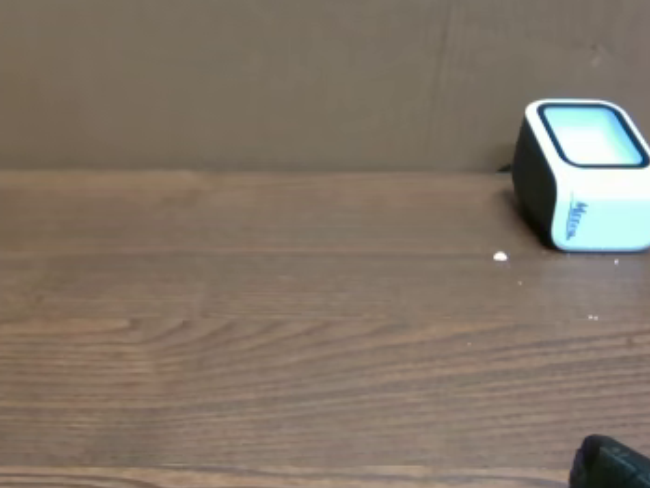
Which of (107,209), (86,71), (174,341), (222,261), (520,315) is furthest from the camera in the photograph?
(86,71)

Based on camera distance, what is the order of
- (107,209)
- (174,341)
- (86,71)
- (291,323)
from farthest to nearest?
(86,71), (107,209), (291,323), (174,341)

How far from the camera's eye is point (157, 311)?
1.324 ft

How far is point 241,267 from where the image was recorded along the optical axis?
1.509ft

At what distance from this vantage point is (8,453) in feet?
0.947

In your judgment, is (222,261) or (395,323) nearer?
(395,323)

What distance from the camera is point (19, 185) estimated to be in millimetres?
558

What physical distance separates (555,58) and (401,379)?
39.4 cm

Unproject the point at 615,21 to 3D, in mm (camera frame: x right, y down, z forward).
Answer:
(266, -206, 601)

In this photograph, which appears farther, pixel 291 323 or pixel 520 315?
pixel 520 315

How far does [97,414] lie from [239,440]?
3.16 inches

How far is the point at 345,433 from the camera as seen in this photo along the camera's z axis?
0.326 meters

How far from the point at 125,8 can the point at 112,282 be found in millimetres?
279

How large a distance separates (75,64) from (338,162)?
281mm

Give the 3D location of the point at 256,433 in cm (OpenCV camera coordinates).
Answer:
(-3.8, 10.1, 31.9)

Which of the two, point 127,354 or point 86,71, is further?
point 86,71

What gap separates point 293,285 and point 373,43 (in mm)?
272

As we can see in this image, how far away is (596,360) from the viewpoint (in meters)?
0.399

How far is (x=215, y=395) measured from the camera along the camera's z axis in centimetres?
34.0

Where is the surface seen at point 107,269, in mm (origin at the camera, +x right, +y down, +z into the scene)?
(-166, 19, 443)

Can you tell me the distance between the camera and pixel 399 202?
1.907 ft

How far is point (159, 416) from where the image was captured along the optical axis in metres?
0.321

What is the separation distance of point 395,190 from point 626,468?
20.69 inches
